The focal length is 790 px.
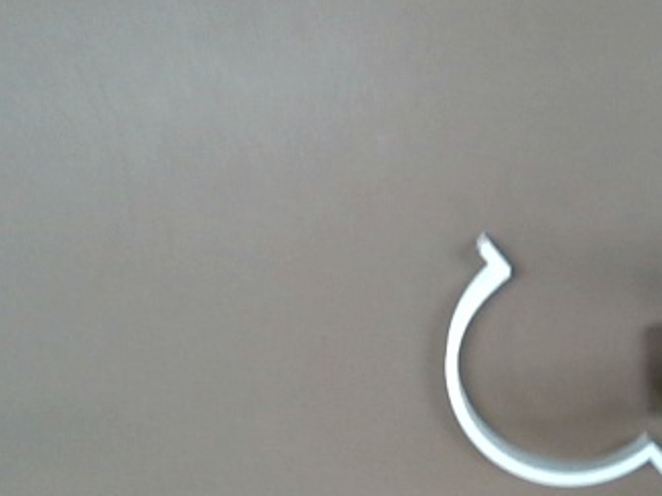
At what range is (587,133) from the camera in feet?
1.611

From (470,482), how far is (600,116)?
26.1cm

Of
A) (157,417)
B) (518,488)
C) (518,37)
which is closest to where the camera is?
(518,37)

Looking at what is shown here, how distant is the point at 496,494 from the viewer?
0.529 metres

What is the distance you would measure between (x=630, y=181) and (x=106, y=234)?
13.67 inches

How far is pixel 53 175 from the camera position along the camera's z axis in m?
0.555

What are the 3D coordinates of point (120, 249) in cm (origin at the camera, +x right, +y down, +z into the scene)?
(-13.8, 0.2, 55.3)

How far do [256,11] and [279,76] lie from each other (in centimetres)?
4.2

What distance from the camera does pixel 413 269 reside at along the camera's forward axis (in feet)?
1.708

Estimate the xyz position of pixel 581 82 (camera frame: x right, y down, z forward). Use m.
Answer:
(0.158, -0.105, 0.489)

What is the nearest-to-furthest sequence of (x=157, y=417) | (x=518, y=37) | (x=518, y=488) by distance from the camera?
(x=518, y=37) → (x=518, y=488) → (x=157, y=417)

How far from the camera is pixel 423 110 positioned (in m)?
0.508

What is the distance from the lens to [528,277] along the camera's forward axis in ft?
1.666

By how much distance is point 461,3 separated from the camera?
49.6 centimetres

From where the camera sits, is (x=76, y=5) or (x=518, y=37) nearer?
(x=518, y=37)

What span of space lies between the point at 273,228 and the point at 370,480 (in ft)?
0.612

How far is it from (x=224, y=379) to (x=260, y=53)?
21.7 centimetres

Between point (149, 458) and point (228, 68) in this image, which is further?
point (149, 458)

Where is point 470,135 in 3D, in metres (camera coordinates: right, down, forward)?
(0.089, -0.072, 0.504)

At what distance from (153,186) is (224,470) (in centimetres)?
20.1

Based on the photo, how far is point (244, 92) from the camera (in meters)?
0.527

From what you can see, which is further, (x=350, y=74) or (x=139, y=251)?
(x=139, y=251)

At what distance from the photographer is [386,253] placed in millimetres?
522
